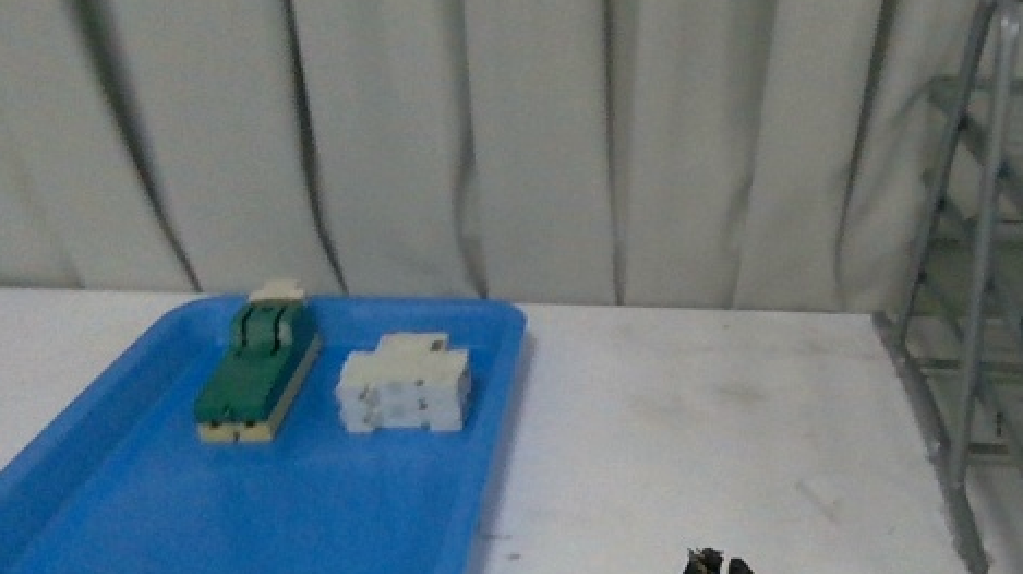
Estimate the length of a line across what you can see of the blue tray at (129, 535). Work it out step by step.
True span ~ 25.9 cm
Edge pixels: (5, 471), (484, 483)
Span in pixels = sqrt((484 - 5)**2 + (483 - 471)**2) = 479 px
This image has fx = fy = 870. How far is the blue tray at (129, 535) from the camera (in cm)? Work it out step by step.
Distance = focal length * true span / span in pixels = 870 * 25.9 / 479 = 47.0 cm
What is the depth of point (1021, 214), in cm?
41.5
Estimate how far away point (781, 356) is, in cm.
64.0
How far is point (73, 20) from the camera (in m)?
0.570
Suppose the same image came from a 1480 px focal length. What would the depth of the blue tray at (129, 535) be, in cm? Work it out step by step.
Distance = focal length * true span / span in pixels = 1480 * 25.9 / 479 = 80.0 cm
